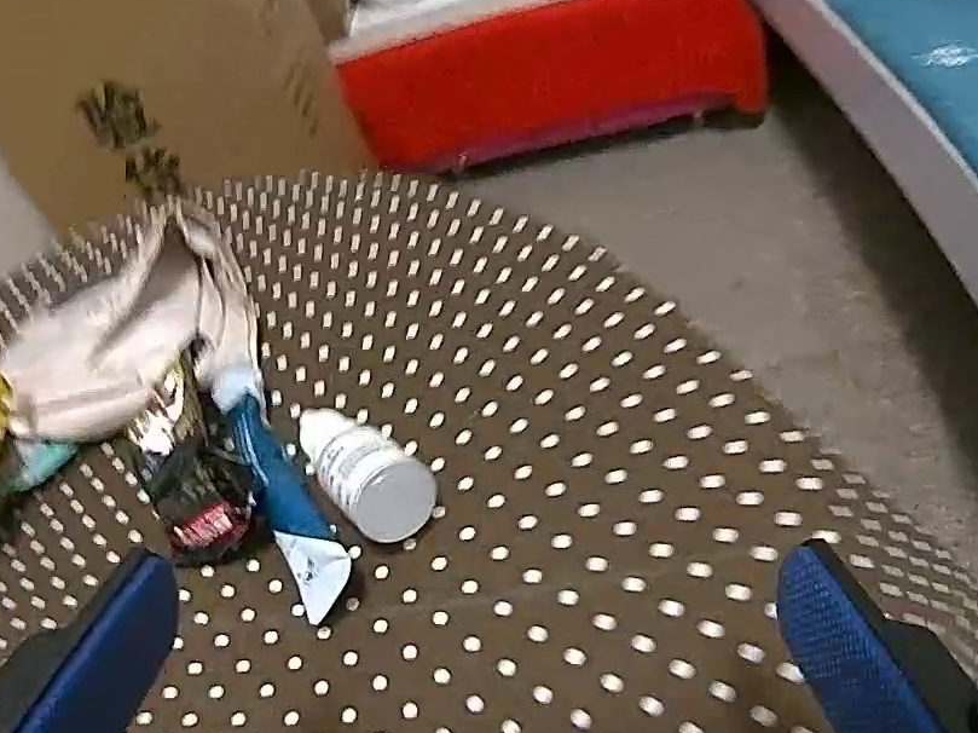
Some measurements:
Q1. To separate the dark snack wrapper from the white bottle at (372, 473) by inserting the gripper between them, on which side of the dark snack wrapper does it enter in the image, left or right?
A1. Right

Q2. To shove the crumpled beige paper bag at (125, 322) toward the middle of the image, which side of it do you press on, right or left?
A2. Left

Q3. If the camera image were flipped horizontally, on which side of the white bottle at (372, 473) would the dark snack wrapper appear, left or right?
A3. Right

